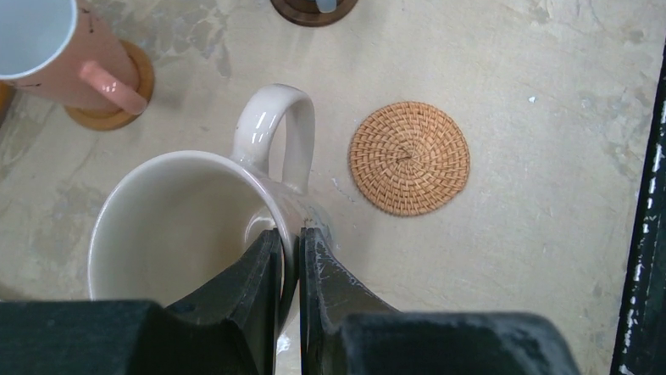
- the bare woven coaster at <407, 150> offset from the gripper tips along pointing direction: 141 millimeters
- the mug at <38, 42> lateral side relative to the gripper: left
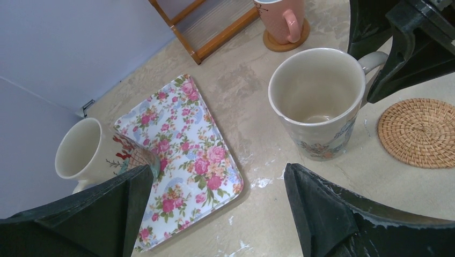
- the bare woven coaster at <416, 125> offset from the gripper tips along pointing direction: 123 millimeters
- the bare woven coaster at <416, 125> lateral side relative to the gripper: right
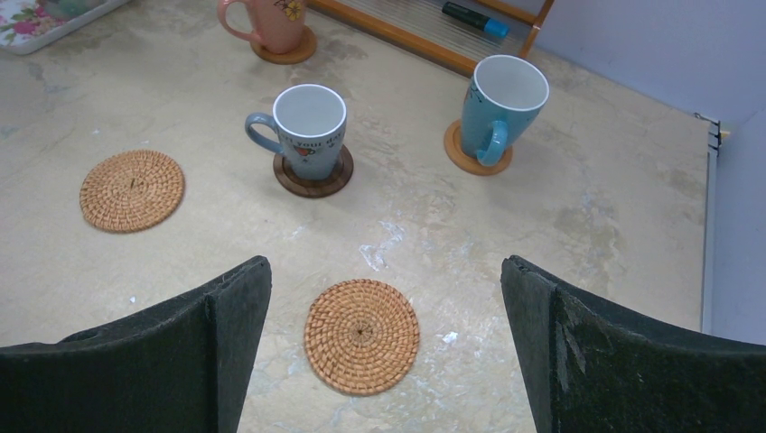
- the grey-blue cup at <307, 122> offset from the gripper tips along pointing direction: 247 millimeters
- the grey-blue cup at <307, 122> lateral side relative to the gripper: left
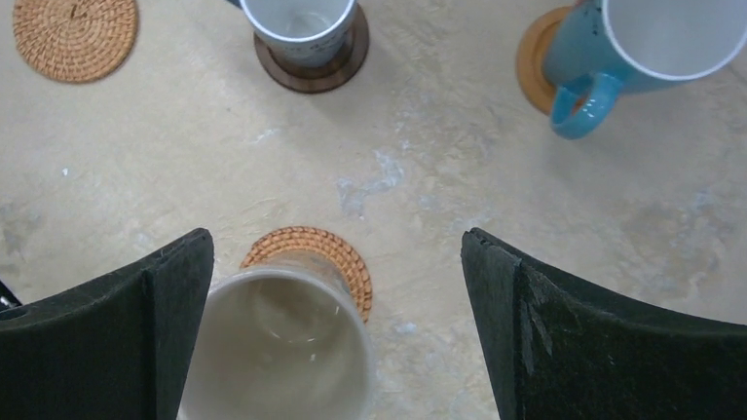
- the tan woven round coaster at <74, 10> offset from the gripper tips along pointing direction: 236 millimeters
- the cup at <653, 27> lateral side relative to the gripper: right
